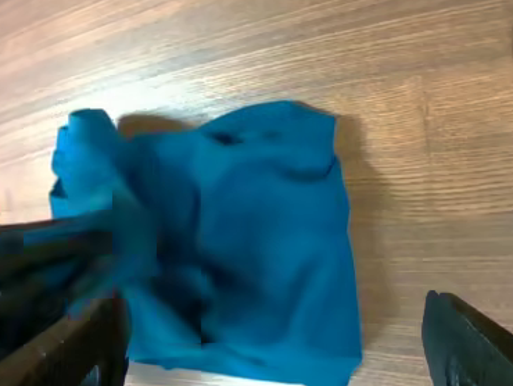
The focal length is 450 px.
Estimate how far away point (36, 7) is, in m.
0.483
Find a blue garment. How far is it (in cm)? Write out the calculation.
Location: (223, 192)
Opposite edges: (199, 127), (210, 371)
Size in pixels = √((210 − 199)² + (371 − 127)²) = 244 px
Real size ≈ 18.6 cm
Distance = focal length × real size ÷ size in pixels = 450 × 18.6 ÷ 244 = 34.3 cm
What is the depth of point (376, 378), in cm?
32.2
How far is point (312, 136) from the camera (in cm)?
32.6
